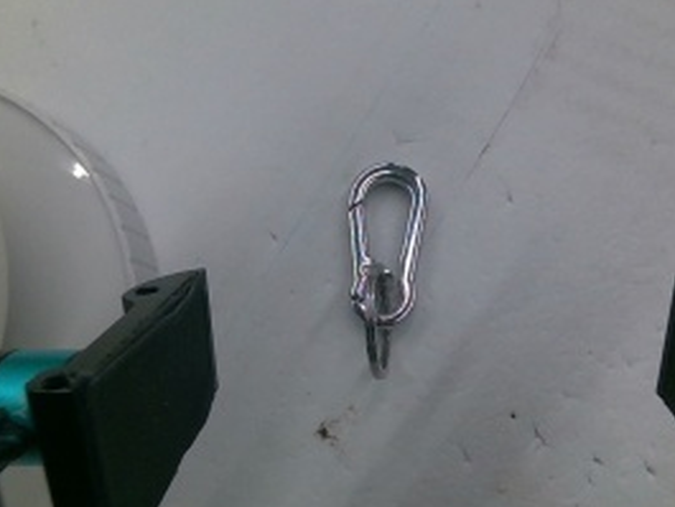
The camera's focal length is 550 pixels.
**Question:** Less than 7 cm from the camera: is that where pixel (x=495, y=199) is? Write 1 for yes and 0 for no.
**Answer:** 0

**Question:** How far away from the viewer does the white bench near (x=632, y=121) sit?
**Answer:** approximately 16.2 cm

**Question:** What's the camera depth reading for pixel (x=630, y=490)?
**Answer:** approximately 13.7 cm

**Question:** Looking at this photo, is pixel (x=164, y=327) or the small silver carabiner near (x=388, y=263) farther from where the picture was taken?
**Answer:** the small silver carabiner near (x=388, y=263)

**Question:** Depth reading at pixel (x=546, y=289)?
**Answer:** approximately 15.2 cm

